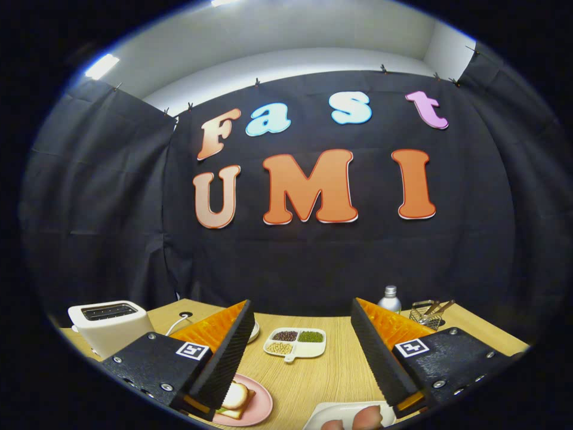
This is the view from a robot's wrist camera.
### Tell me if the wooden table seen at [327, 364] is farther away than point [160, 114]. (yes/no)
no

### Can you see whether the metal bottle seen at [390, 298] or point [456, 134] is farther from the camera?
point [456, 134]

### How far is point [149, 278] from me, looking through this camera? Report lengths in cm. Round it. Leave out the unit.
86

